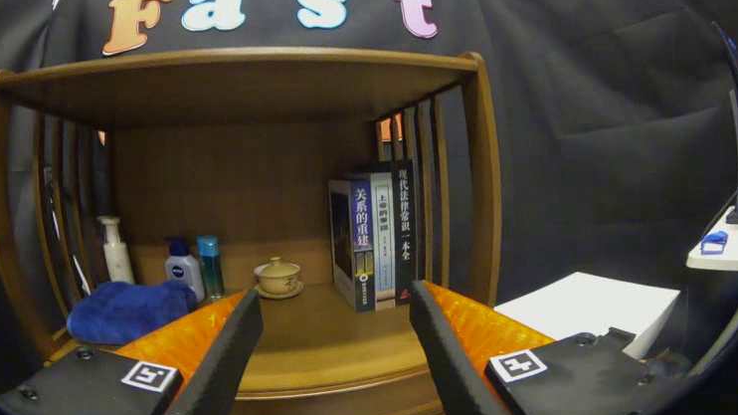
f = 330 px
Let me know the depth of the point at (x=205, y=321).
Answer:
approximately 113 millimeters
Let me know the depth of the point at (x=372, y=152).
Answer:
approximately 638 millimeters
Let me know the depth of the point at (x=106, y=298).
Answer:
approximately 330 millimeters
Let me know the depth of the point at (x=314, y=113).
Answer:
approximately 510 millimeters
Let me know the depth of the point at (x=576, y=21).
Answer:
approximately 895 millimeters
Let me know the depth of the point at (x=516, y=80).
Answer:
approximately 1261 millimeters
